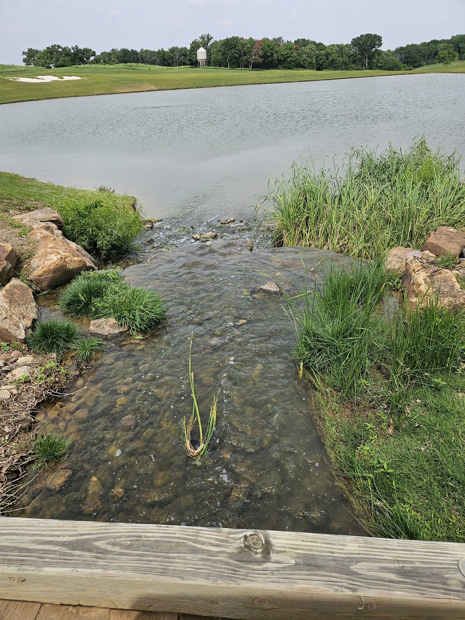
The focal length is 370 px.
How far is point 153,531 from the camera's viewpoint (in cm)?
165

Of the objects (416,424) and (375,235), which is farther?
(375,235)

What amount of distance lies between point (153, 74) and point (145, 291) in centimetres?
7452

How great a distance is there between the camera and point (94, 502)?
127 inches

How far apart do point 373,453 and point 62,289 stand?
5905 millimetres

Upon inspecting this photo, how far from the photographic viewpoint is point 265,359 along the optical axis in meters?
4.88

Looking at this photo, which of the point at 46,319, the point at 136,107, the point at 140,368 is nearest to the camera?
the point at 140,368

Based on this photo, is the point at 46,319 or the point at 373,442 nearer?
the point at 373,442

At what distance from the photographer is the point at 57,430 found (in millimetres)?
3984

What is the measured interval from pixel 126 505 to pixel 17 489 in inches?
40.6

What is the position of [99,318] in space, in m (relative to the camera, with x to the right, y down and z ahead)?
(-2.10, 0.13, 5.91)

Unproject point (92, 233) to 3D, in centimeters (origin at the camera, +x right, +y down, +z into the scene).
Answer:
(-318, -173, 852)

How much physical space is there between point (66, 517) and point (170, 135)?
77.4 feet

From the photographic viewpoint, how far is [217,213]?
37.7ft

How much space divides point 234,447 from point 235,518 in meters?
0.73

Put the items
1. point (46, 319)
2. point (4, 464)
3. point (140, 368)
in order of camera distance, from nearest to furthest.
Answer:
point (4, 464)
point (140, 368)
point (46, 319)

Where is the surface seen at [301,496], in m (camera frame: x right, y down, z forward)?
(0.59, 1.60, 3.21)

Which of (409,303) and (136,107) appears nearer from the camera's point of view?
(409,303)

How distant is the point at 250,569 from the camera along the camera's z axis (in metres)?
1.50

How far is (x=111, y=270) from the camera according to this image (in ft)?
23.8

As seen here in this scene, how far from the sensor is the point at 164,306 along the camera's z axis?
6.13 metres

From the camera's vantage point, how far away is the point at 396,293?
20.6 ft

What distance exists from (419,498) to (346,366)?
5.41 ft
